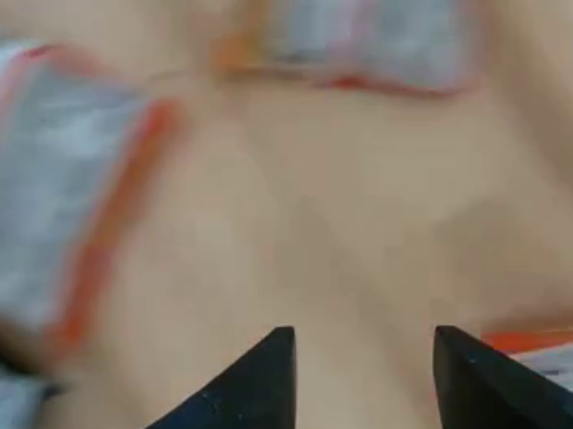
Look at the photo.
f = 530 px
Question: Determine whether the packet located at column 348, row 23 is within 80 mm of the end-effector fingertips. (Y/N)
Answer: N

